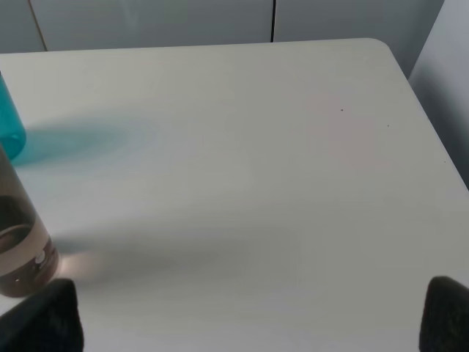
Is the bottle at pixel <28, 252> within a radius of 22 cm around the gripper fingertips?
No.
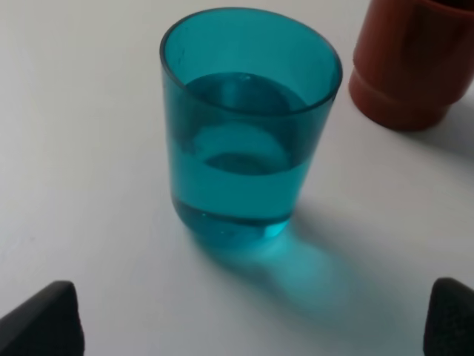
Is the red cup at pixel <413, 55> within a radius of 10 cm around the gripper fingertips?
No.
